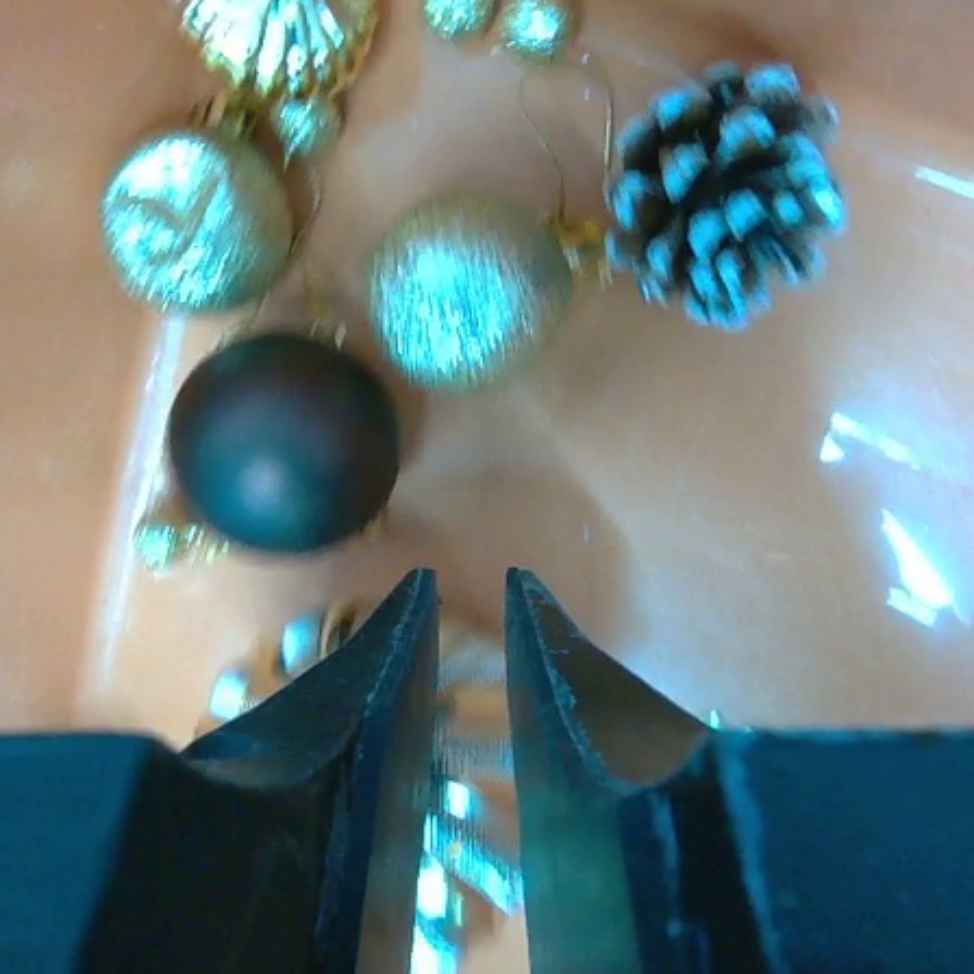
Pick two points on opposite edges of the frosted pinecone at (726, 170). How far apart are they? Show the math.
Physical span ≈ 4.4 cm
Opposite edges: (726, 64), (726, 327)
Apparent span = 327 − 64 = 263 px
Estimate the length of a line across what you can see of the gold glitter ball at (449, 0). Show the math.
Physical span ≈ 1.4 cm
Opposite edges: (422, 0), (496, 0)
Apparent span = 496 − 422 = 74 px
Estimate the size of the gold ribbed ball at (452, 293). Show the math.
Physical span ≈ 3.7 cm
Opposite edges: (376, 332), (559, 241)
Apparent span = √((559 − 376)² + (332 − 241)²) = 204 px
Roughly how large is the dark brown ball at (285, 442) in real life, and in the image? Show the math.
Physical span ≈ 4.5 cm
Opposite edges: (168, 442), (398, 442)
Apparent span = 398 − 168 = 230 px
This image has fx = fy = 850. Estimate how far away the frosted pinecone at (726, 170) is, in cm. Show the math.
Distance from the camera = focal length × physical span / apparent span = 850 × 4.4 / 263 = 14.2 cm
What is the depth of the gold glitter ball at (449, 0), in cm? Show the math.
Distance from the camera = focal length × physical span / apparent span = 850 × 1.4 / 74 = 16.1 cm
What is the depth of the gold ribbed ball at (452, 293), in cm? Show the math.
Distance from the camera = focal length × physical span / apparent span = 850 × 3.7 / 204 = 15.4 cm
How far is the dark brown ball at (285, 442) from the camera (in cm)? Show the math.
Distance from the camera = focal length × physical span / apparent span = 850 × 4.5 / 230 = 16.6 cm
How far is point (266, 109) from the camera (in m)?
0.17
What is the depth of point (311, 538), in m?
0.16
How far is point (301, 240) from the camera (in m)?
0.19
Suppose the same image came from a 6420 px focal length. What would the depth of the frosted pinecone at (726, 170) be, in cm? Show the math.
Distance from the camera = focal length × physical span / apparent span = 6420 × 4.4 / 263 = 107.4 cm
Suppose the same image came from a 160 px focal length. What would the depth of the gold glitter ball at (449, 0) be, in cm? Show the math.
Distance from the camera = focal length × physical span / apparent span = 160 × 1.4 / 74 = 3.0 cm
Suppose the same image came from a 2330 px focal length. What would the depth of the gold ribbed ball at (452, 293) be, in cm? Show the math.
Distance from the camera = focal length × physical span / apparent span = 2330 × 3.7 / 204 = 42.3 cm
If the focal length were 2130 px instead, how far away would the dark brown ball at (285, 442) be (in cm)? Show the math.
Distance from the camera = focal length × physical span / apparent span = 2130 × 4.5 / 230 = 41.7 cm
